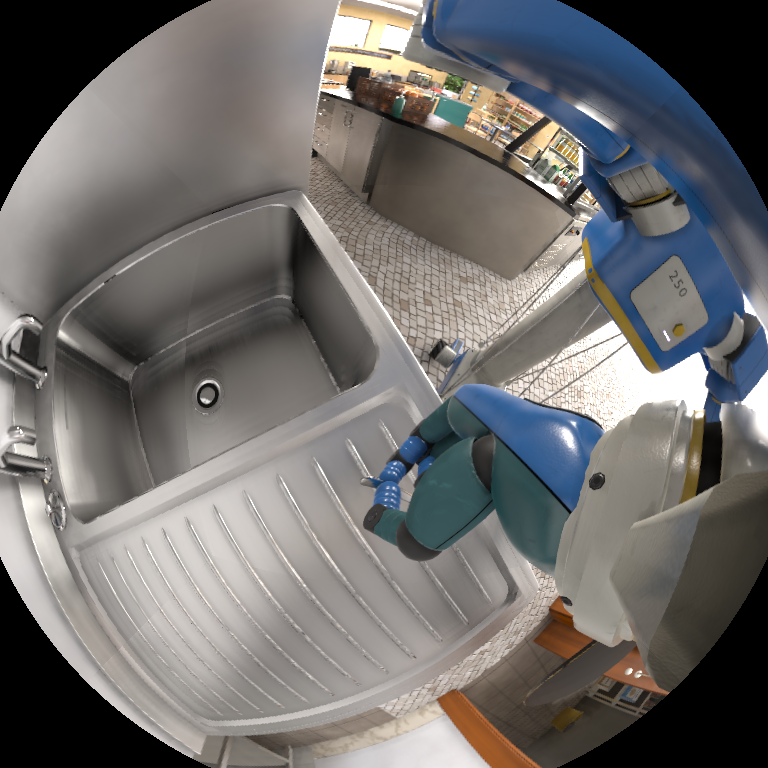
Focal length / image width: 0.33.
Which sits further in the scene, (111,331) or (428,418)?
(111,331)

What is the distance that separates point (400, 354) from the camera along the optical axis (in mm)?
327

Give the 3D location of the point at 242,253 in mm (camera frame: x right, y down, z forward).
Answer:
(-304, -280, 437)

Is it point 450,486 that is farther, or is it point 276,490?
point 276,490

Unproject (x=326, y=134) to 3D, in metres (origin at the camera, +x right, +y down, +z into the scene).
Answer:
(-0.539, -2.338, 1.512)

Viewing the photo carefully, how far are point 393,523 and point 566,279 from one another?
3278mm

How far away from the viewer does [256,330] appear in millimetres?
579

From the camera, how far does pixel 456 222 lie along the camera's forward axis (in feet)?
4.997

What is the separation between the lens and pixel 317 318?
0.506 meters

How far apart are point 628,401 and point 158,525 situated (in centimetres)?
352.7

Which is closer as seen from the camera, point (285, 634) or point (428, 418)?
point (428, 418)

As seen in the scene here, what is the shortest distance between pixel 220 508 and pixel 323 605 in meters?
0.164

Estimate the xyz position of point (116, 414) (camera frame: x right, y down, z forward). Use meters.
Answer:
(-0.620, 0.071, 0.349)

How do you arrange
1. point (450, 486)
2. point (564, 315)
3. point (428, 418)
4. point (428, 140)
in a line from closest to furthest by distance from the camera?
point (450, 486), point (428, 418), point (564, 315), point (428, 140)

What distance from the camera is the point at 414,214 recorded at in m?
1.607

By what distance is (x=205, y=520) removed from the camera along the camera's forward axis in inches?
8.27

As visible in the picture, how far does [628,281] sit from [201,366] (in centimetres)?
91.7

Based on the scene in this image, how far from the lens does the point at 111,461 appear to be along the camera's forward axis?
27.9 cm

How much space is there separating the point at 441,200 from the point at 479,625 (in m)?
2.019

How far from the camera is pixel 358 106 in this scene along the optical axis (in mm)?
1023

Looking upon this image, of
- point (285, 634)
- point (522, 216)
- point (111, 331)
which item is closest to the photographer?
point (285, 634)

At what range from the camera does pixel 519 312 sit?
1754 millimetres

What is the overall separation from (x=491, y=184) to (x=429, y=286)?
0.843 meters
